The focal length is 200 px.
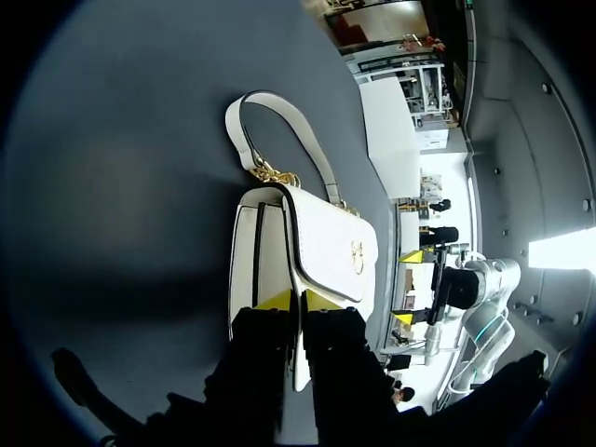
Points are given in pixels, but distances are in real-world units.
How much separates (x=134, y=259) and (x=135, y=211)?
2.6 centimetres

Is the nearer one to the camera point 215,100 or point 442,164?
point 215,100

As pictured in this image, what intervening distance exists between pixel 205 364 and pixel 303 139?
9.52 inches

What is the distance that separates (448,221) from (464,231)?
1.752 feet

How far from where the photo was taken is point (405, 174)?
1.740 ft

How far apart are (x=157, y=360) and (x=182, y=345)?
0.072ft

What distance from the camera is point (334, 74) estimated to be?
0.360 metres

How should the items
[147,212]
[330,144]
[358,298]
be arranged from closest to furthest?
[147,212] → [358,298] → [330,144]

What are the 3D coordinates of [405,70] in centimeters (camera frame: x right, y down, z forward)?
(165.6, -233.1, 200.2)

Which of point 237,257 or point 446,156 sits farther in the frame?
point 446,156

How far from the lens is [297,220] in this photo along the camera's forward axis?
4.47 inches

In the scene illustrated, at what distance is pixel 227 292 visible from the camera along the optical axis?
0.427ft

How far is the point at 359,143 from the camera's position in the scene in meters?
0.456

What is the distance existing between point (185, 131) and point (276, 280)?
116 millimetres

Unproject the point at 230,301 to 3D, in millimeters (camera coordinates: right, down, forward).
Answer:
(-48, 57, 128)

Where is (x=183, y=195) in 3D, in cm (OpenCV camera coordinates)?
(-7.1, -1.7, 10.7)

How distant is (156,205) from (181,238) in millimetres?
26

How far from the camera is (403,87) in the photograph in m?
2.561

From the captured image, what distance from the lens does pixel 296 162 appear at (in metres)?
0.212

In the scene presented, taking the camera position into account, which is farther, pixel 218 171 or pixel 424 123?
pixel 424 123

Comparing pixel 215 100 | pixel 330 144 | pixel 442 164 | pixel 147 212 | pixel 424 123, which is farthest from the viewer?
pixel 442 164

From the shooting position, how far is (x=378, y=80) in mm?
522

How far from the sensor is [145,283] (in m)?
0.082
